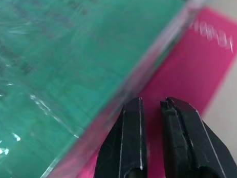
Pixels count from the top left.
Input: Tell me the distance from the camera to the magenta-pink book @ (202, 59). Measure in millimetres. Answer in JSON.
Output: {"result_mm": 116}
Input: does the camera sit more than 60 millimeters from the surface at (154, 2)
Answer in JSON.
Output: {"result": true}
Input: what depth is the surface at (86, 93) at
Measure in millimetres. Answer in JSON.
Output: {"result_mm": 82}
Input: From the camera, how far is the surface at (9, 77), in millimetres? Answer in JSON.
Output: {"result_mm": 88}
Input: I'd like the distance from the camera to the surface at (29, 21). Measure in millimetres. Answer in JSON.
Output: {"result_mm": 97}
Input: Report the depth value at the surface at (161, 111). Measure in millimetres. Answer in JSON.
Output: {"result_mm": 85}
